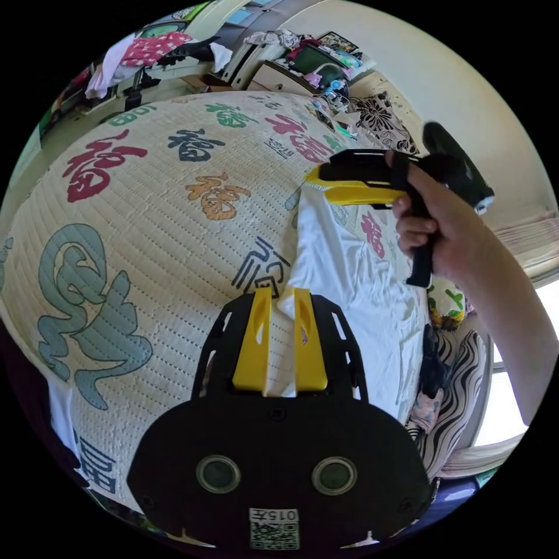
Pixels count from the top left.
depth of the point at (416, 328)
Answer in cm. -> Approximately 54.3 cm.
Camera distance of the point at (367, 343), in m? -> Approximately 0.293 m.
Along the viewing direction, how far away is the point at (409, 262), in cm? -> Approximately 61.6 cm.
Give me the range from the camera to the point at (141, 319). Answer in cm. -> Approximately 11.6 cm.
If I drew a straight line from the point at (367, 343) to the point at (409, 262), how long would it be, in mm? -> Approximately 566 mm.
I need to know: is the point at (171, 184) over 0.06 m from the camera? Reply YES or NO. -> YES.
